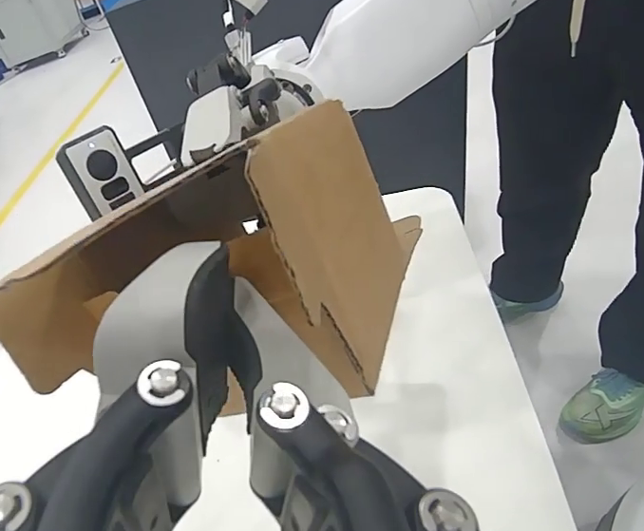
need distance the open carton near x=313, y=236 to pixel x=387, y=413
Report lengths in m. roughly 0.30m
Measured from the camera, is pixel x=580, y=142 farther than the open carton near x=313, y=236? yep
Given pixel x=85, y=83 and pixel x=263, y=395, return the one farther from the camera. pixel x=85, y=83
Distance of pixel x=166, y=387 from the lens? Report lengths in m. roughly 0.08m
